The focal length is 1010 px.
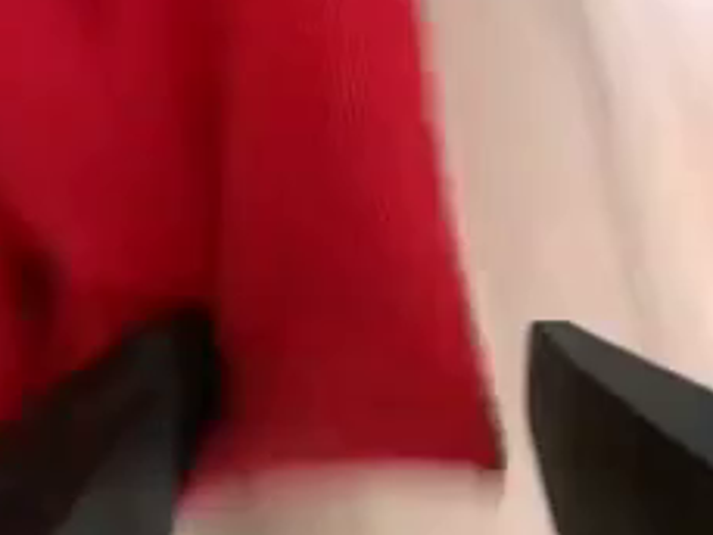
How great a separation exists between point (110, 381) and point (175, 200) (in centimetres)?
3.8

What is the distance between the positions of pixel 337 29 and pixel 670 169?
0.058m

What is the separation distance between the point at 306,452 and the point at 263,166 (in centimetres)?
3.4

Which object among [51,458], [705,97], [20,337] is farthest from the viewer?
[705,97]

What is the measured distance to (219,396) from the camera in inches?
4.48

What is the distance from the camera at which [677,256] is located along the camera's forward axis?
146 mm

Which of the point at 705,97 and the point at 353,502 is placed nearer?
the point at 353,502

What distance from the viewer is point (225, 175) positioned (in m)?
0.116

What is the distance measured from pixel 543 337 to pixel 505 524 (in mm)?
32

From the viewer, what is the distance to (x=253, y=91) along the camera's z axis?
0.114 meters

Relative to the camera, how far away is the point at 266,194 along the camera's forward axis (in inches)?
4.53

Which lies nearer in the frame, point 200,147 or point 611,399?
point 611,399

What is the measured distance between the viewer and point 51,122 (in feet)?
0.376

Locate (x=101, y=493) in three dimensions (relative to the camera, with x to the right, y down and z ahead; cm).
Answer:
(-1.7, 1.5, 6.7)

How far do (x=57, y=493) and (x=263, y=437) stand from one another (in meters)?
0.052

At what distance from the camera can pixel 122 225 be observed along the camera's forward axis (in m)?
0.116

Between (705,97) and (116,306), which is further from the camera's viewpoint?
(705,97)

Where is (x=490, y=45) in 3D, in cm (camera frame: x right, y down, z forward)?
(1.7, -2.9, 13.1)

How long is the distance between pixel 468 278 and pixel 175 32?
0.047m

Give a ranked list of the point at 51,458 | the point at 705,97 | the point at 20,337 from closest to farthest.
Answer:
1. the point at 51,458
2. the point at 20,337
3. the point at 705,97

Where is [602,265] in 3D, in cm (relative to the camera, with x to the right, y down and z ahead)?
(3.3, 0.0, 13.9)

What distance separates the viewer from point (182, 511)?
11.3 cm

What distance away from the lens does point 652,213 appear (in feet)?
0.470
